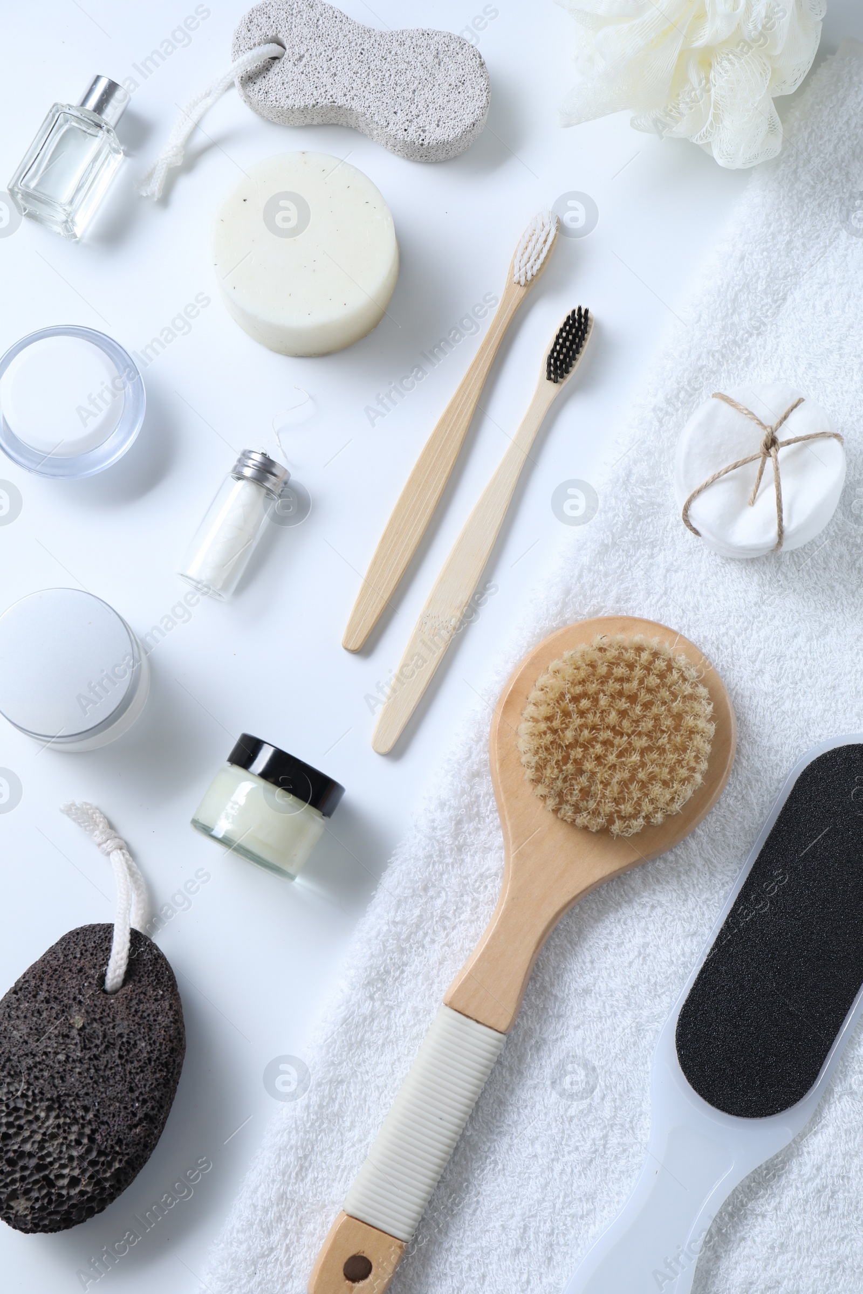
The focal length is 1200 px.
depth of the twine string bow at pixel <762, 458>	46 centimeters.
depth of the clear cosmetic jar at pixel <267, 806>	44 centimeters.
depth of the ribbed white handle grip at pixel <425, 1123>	44 centimeters.
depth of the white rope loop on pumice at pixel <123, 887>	45 centimeters.
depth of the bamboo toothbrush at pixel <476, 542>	48 centimeters.
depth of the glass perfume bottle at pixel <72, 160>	48 centimeters.
